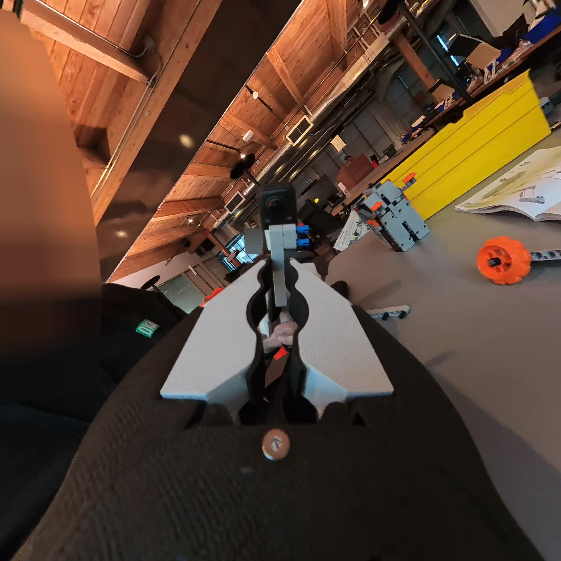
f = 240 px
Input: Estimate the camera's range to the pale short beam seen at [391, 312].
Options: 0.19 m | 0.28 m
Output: 0.28 m
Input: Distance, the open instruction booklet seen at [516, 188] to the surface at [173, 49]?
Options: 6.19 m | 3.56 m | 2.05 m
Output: 3.56 m
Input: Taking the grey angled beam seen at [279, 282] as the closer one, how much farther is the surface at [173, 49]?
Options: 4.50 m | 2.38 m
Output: 2.38 m
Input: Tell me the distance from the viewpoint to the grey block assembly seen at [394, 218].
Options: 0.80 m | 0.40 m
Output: 0.40 m
